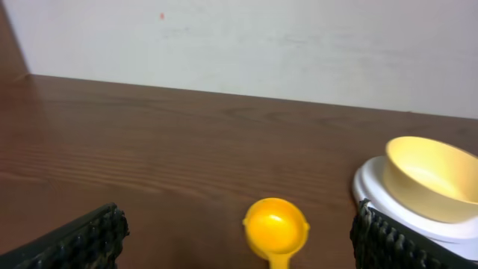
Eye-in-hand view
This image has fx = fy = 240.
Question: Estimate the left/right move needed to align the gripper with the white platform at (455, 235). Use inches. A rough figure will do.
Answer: It's 9 inches right.

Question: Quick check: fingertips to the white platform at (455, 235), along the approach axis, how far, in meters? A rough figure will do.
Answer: 0.11 meters ahead.

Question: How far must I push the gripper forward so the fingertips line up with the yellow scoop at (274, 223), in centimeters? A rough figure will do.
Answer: It's 13 centimeters.

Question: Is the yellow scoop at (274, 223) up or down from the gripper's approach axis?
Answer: Shift down.

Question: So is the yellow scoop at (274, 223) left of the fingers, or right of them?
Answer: Right.

